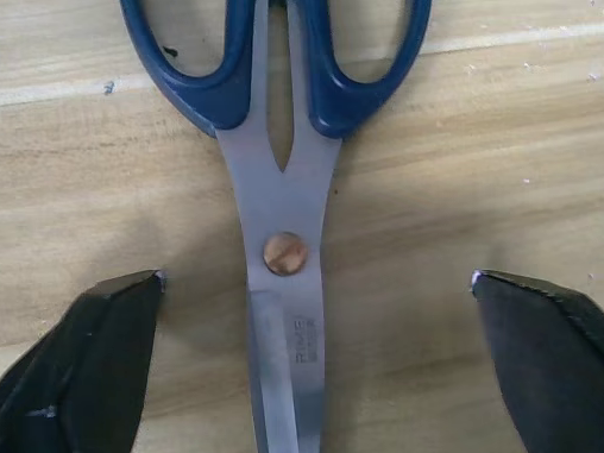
**Question:** How far off is the blue-handled scissors at pixel (280, 138) from point (71, 379)?
**Answer:** 0.073 metres

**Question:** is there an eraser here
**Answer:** no

